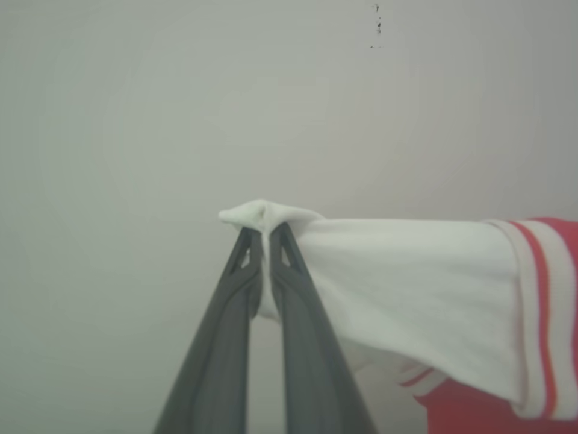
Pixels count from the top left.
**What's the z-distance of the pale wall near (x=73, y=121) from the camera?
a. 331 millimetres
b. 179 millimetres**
a

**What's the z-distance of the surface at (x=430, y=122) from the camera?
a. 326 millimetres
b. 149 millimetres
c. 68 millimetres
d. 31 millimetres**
a

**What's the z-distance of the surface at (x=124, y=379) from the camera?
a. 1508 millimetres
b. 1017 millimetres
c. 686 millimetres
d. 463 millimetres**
d

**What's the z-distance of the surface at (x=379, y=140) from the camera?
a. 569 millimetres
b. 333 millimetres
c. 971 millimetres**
b

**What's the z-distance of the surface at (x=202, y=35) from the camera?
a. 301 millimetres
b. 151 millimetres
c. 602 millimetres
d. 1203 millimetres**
a

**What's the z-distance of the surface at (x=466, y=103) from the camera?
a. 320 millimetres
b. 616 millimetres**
a

